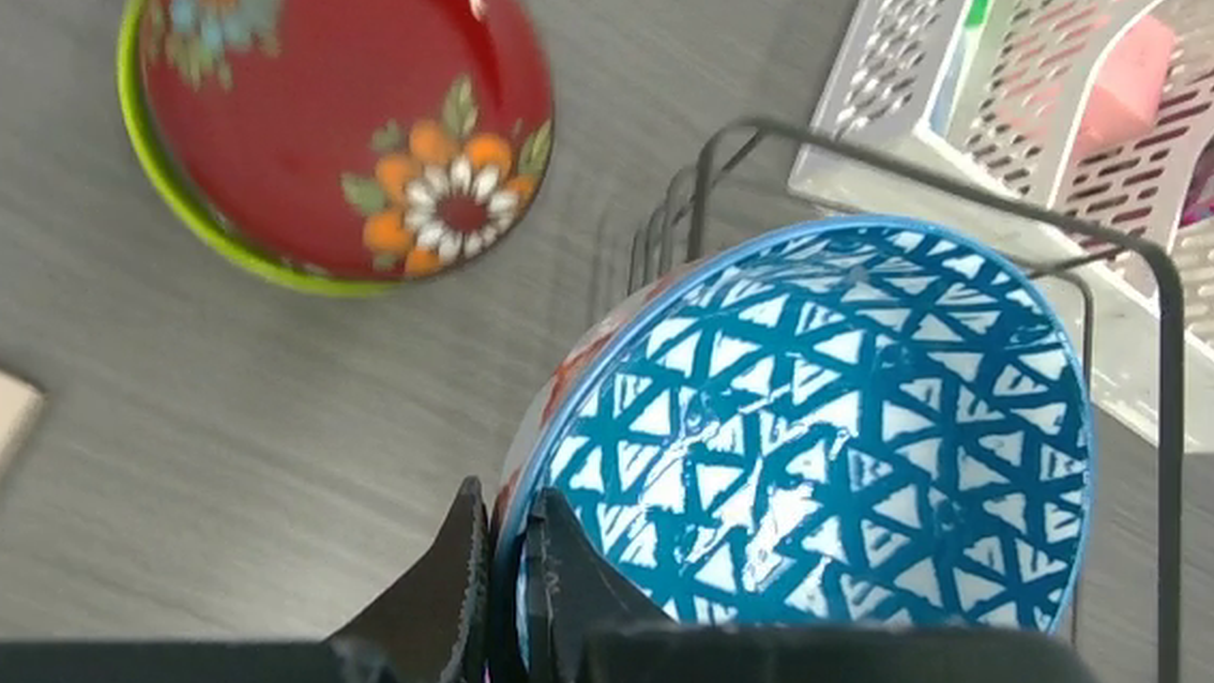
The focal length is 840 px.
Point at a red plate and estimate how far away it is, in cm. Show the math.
Location: (350, 86)
Opposite edges: (142, 81), (549, 81)
Size in pixels = 549 − 142 = 407 px
True size ≈ 15.6 cm
Depth = focal length × true size / size in pixels = 840 × 15.6 / 407 = 32.2 cm
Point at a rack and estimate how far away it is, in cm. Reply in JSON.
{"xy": [664, 232], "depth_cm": 40.1}
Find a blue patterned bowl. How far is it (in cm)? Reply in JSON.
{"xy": [836, 429], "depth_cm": 18.1}
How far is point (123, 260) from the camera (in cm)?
32.3
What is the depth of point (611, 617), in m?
0.087
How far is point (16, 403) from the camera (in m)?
0.289
